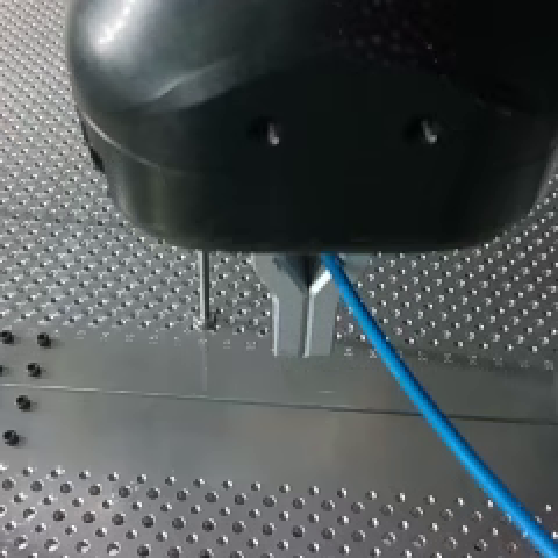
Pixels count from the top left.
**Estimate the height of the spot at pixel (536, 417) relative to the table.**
approx. 0.0 inches

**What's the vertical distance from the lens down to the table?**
approx. 17.8 inches

